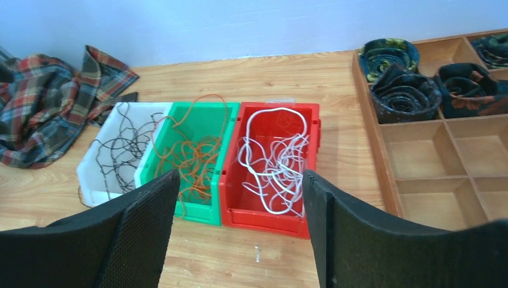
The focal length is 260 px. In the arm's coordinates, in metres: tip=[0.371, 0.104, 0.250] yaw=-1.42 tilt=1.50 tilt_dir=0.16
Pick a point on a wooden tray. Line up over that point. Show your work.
Wooden tray: at (440, 156)
Going straight down, the gripper lands at: (285, 263)
Error right in the picture ≈ 0.232 m
Error up in the picture ≈ 0.128 m
Picture right, in the arm's axes = (cos(yaw), sin(yaw)) = (cos(-1.42), sin(-1.42)) = (0.150, -0.989)
Picture up, in the arm's axes = (-sin(yaw), cos(yaw)) = (0.989, 0.150)
Move = error right × picture right + error up × picture up = 0.232 × (0.150, -0.989) + 0.128 × (0.989, 0.150) = (0.161, -0.210) m
Target = tip + move = (0.371, 0.104) + (0.161, -0.210) = (0.532, -0.106) m
Length of the move = √(0.161² + (-0.210)²) = 0.265 m
Lined up to begin with (within 0.02 m)? 0.265 ≥ 0.02, so no
